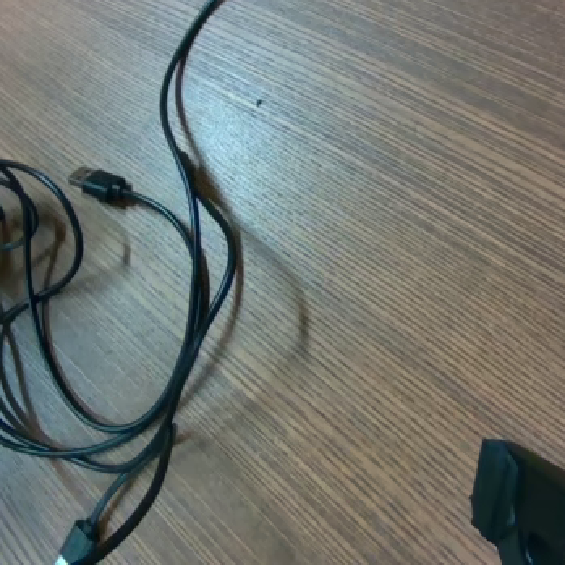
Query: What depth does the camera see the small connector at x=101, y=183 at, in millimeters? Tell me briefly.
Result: I'd estimate 265 mm.
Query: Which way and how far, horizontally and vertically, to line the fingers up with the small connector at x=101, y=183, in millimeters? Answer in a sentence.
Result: Move 72 mm to the left and 2 mm up to align with the small connector at x=101, y=183.
